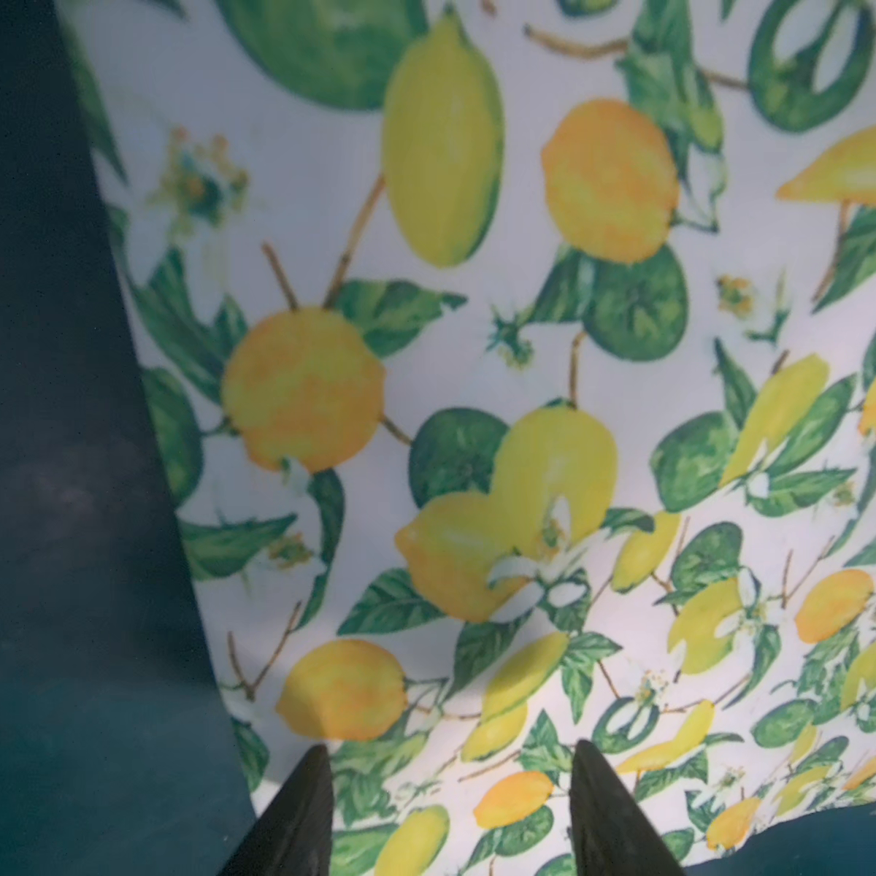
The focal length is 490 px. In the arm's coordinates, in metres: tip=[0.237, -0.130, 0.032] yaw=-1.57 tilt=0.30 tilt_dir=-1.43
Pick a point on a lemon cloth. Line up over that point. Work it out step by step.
Lemon cloth: pixel (647, 320)
Going straight down, the gripper lands at: (438, 678)
Error right in the image ≈ 0.036 m
Error up in the image ≈ 0.069 m
Image right, in the arm's axes = (cos(yaw), sin(yaw)) = (cos(-1.57), sin(-1.57)) = (0.001, -1.000)
Image up, in the arm's axes = (-sin(yaw), cos(yaw)) = (1.000, 0.001)
Move = error right × image right + error up × image up = 0.036 × (0.001, -1.000) + 0.069 × (1.000, 0.001) = (0.069, -0.036) m
New position = tip + move = (0.237, -0.130) + (0.069, -0.036) = (0.306, -0.166) m
Length of the move = √(0.069² + (-0.036)²) = 0.078 m
Lined up before moving (within 0.02 m)? 0.078 ≥ 0.02, so no
